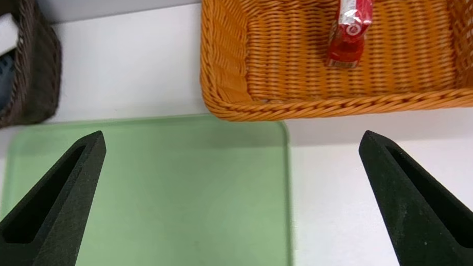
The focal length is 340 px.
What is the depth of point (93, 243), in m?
0.417
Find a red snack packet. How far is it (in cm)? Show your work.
Location: (349, 20)
Endpoints: (337, 19), (369, 25)
Apparent span = sqrt((369 - 337)**2 + (25 - 19)**2) = 33 px
True span ~ 2.9 cm
Depth = focal length * true span / apparent span = 340 * 2.9 / 33 = 29.9 cm
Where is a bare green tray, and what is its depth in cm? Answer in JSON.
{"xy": [179, 216], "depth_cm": 39.8}
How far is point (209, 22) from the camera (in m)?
0.348
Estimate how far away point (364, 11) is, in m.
0.292
